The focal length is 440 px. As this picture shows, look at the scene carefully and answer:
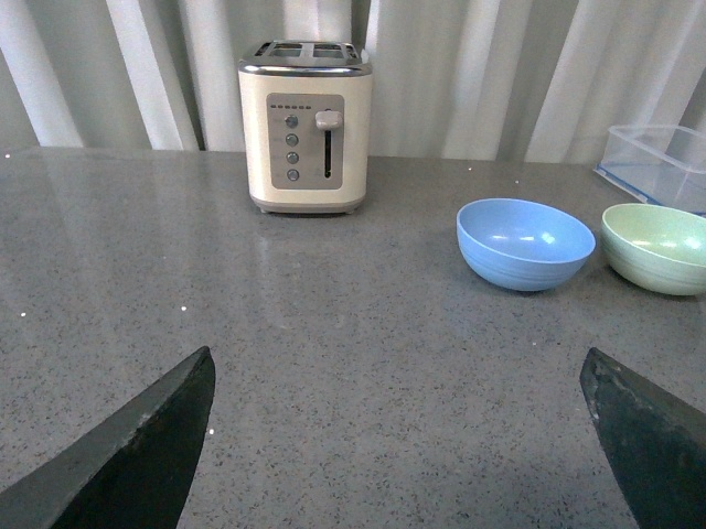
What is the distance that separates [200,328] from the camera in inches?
14.92

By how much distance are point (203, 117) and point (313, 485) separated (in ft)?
2.188

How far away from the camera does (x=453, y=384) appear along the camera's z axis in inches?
13.24

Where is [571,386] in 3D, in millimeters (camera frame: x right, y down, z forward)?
(169, 89, 338)

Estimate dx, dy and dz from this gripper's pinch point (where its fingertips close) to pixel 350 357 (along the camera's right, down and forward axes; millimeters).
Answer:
(-11, 49, 255)

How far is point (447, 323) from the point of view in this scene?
0.396 m

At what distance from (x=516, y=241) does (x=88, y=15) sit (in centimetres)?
72.6

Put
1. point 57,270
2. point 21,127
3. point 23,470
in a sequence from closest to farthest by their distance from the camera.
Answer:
point 23,470, point 57,270, point 21,127

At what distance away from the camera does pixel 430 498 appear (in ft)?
0.848

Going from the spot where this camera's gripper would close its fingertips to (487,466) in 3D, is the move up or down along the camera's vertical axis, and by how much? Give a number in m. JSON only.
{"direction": "down", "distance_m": 0.103}

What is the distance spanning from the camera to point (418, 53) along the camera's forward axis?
0.699m

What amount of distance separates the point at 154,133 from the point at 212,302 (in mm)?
494

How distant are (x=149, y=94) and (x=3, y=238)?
1.121ft

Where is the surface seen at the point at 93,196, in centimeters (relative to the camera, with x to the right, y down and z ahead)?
(-35.9, -10.3, 60.4)

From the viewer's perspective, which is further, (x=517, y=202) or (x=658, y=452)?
(x=517, y=202)

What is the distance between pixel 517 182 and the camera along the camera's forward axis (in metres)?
0.703

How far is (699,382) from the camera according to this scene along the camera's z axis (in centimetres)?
34.6

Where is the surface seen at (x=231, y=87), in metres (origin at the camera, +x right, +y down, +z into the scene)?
(-0.198, -0.299, 0.713)

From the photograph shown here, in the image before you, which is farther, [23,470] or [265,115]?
[265,115]

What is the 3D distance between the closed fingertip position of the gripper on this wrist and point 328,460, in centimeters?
20.3

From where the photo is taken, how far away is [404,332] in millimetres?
384

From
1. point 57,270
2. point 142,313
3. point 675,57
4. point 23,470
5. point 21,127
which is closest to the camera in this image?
point 23,470

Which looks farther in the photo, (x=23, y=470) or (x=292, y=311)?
(x=292, y=311)

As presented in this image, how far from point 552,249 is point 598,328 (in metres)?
0.103

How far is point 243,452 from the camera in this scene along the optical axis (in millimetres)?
280

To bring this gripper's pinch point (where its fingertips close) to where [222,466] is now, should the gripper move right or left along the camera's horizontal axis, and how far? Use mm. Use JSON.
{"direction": "left", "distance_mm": 90}

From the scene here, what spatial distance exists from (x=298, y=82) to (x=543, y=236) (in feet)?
1.025
